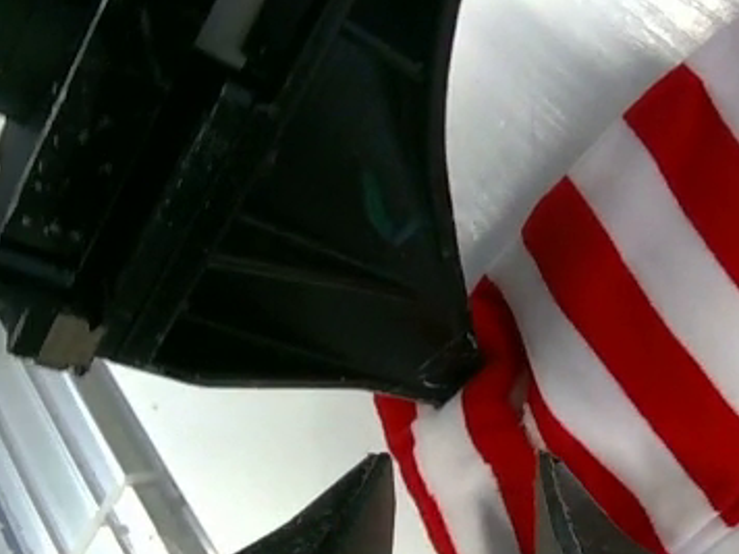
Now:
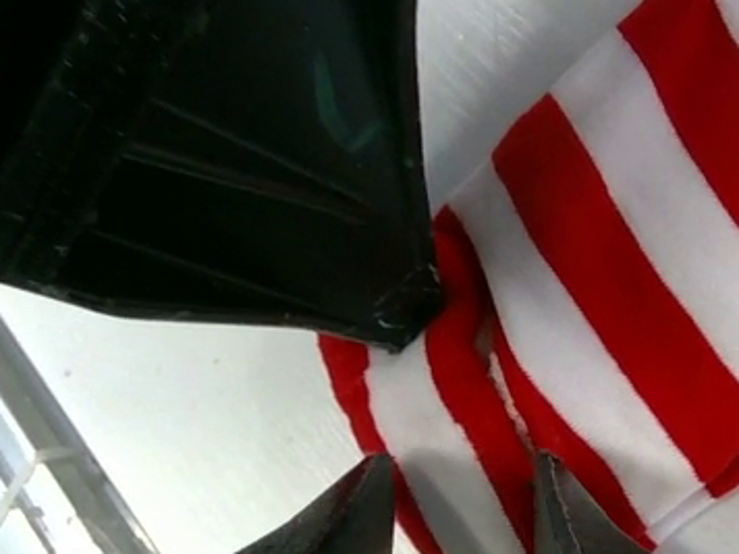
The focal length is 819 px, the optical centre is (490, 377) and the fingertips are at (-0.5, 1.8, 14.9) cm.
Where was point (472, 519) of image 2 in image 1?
[500, 548]
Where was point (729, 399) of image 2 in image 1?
[734, 435]
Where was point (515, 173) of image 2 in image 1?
[541, 245]
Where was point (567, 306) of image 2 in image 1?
[590, 358]
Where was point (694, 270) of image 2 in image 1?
[698, 322]
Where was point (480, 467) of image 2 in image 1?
[506, 502]
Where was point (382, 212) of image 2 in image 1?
[425, 292]
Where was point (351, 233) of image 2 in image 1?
[398, 306]
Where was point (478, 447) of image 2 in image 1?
[504, 483]
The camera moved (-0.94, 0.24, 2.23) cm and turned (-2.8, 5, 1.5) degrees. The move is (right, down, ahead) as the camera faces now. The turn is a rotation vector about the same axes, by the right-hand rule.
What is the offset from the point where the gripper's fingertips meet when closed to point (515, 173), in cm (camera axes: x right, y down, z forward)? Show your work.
Same point in image 1: (541, 245)
Lens distortion: small
Without the rotation = (541, 245) rotated by (2.8, -5, -1.5) degrees = (466, 203)
Shift in x = 466 - 515 = -49 px
Pixels from centre = 466 - 490 = -24 px
Depth = (focal length × move right - pixels from centre × move ahead) / shift = (819 × (-0.94) - (-24) × 2.23) / (-49) = (-769.86 - (-53.52)) / (-49) = -716.34 / (-49) = 14.6 cm
Right of the camera = (x - centre x) × depth / focal length = (515 - 490) × 14.6 / 819 = 0.4 cm
Down from the camera = (y - centre y) × depth / focal length = (173 - 377) × 14.6 / 819 = -3.6 cm
From the fingertips = (right, down, depth) - fingertips = (0.4, -3.6, 14.6) - (-0.5, 1.8, 14.9) = (0.9, -5.4, -0.3) cm
Between the fingers? no
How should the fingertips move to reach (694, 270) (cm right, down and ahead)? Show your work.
Same point in image 1: (698, 322)
Lens distortion: small
Without the rotation = (698, 322) rotated by (2.8, -5, -1.5) degrees = (622, 279)
Shift in x = 622 - 694 = -72 px
Pixels from centre = 622 - 490 = 132 px
Depth = (focal length × move right - pixels from centre × move ahead) / shift = (819 × (-0.94) - 132 × 2.23) / (-72) = (-769.86 - 294.36) / (-72) = -1064.22 / (-72) = 14.8 cm
Right of the camera = (x - centre x) × depth / focal length = (694 - 490) × 14.8 / 819 = 3.7 cm
Down from the camera = (y - centre y) × depth / focal length = (270 - 377) × 14.8 / 819 = -1.9 cm
From the fingertips = (right, down, depth) - fingertips = (3.7, -1.9, 14.8) - (-0.5, 1.8, 14.9) = (4.2, -3.7, -0.1) cm
Between the fingers? no
